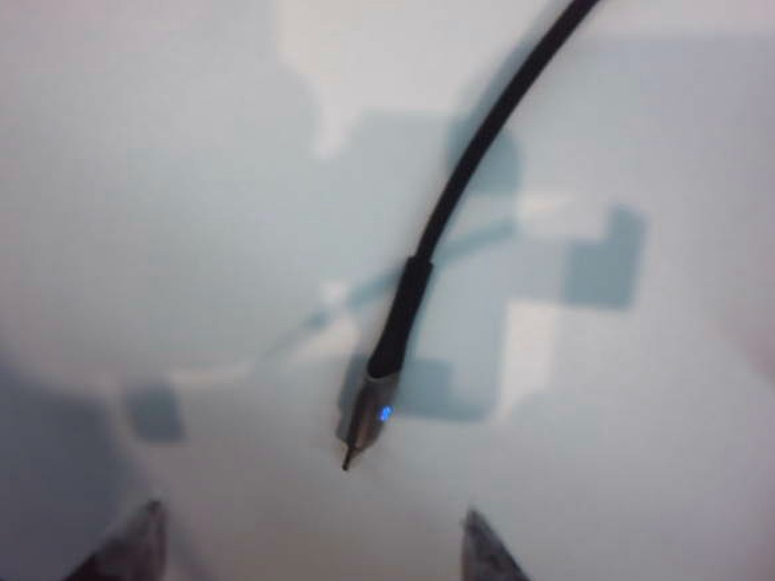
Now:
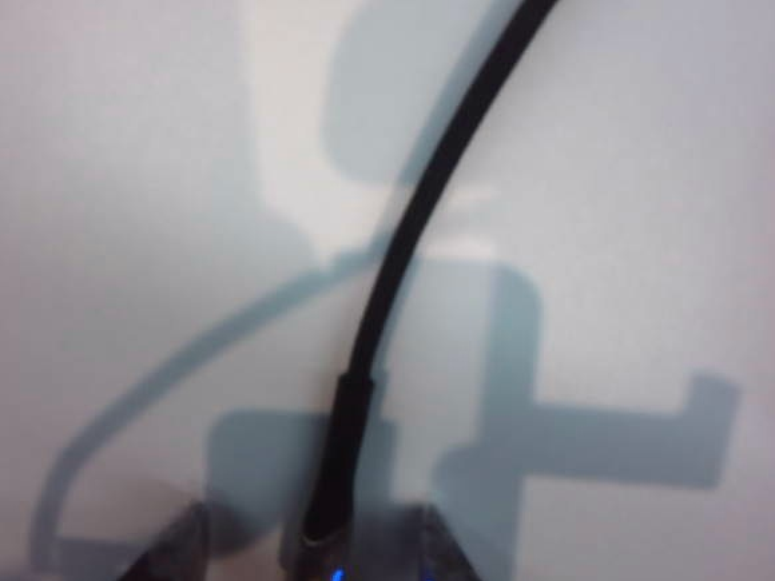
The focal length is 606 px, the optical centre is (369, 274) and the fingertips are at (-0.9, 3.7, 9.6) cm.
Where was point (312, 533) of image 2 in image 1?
[372, 373]
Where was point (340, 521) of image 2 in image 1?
[393, 369]
